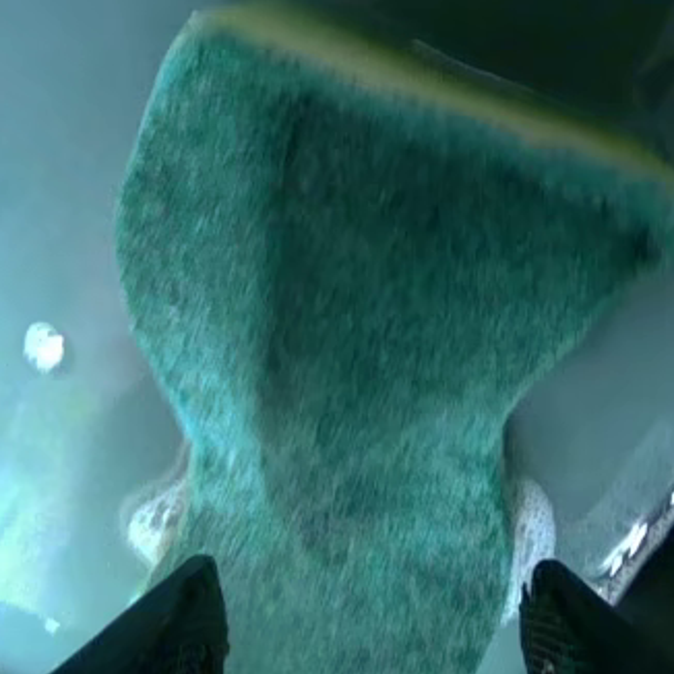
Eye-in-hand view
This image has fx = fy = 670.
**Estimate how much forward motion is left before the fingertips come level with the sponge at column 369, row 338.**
Approximately 12 mm.

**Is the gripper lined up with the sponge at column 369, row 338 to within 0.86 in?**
No.

